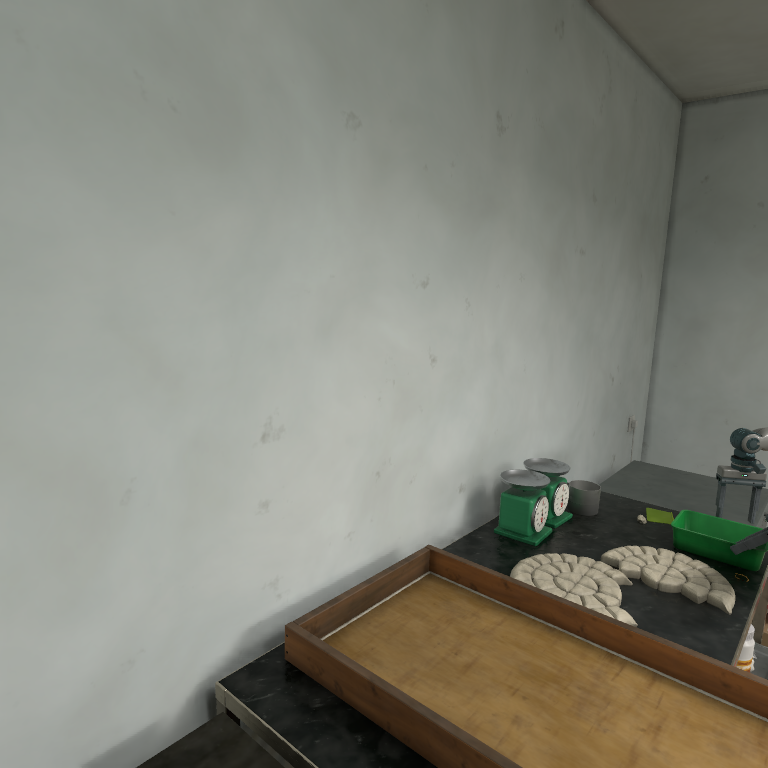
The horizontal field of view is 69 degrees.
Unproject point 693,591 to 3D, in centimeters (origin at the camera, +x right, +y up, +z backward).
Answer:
(79.6, -53.4, -142.1)

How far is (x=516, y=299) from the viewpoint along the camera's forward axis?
1.893m

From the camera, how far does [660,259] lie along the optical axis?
3.111 metres

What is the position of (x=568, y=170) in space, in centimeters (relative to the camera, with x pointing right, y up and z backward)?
(68.8, 79.6, -206.1)

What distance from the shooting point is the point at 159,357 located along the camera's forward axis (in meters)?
0.950

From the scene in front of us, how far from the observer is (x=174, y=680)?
106.3cm

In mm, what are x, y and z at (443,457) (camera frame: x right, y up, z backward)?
(181, -223, -1680)

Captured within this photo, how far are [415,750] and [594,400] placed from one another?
2.002 meters

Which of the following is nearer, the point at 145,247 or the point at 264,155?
the point at 145,247

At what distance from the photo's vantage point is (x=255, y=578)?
1.181 metres

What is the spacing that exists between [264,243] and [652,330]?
9.050 ft

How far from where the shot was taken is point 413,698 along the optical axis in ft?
3.117

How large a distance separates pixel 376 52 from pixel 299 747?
4.586ft

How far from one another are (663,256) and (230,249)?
2.873 meters

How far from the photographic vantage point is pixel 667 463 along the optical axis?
3.277 m

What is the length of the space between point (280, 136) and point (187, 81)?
0.200 metres

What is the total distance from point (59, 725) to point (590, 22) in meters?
2.547

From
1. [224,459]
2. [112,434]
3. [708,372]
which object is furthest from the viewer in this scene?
[708,372]

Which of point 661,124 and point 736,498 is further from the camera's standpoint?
point 661,124

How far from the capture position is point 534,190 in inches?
74.11

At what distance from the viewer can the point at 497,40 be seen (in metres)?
1.590

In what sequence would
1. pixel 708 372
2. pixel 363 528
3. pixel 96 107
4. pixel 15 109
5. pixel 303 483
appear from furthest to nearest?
pixel 708 372
pixel 363 528
pixel 303 483
pixel 96 107
pixel 15 109

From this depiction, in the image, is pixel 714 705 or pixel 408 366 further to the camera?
pixel 408 366
